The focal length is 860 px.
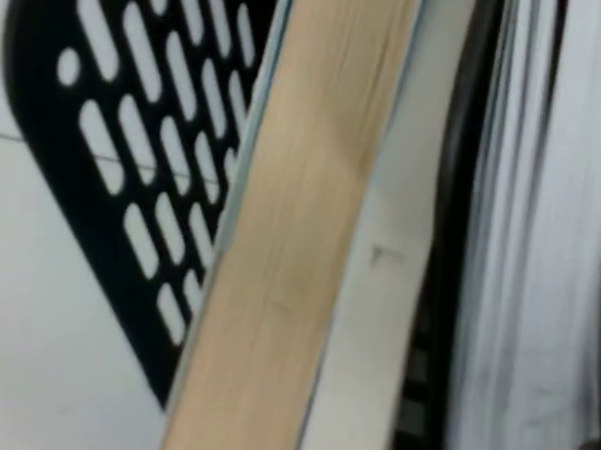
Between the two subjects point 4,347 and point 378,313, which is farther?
point 4,347

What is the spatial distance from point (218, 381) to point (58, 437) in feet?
0.896

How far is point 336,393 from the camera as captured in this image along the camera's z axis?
0.160 metres

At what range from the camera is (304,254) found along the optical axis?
0.558ft

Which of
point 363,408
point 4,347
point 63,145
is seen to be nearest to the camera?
point 363,408

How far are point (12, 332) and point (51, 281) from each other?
3.2 cm

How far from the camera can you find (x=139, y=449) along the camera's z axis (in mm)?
401

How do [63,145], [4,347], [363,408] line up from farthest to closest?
[4,347] → [63,145] → [363,408]

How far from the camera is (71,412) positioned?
0.413 m

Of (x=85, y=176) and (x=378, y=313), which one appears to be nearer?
(x=378, y=313)

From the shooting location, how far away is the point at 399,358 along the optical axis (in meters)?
0.160

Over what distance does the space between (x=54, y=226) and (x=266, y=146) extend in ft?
0.976

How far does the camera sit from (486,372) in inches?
5.00

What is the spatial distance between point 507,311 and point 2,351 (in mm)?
358

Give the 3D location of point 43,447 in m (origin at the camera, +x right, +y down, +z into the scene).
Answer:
(-0.124, 0.107, 0.410)

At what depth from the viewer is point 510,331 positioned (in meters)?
0.126

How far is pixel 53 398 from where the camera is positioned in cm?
41.8

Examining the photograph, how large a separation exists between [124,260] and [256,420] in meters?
0.125

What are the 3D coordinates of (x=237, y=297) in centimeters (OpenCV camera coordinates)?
(-1.2, 1.4, 17.1)

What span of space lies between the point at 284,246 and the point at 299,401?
3.1 cm

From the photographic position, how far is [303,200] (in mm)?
174

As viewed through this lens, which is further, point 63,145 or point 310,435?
point 63,145

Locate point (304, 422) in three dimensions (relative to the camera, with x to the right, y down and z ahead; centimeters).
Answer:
(0.1, 3.7, 15.9)
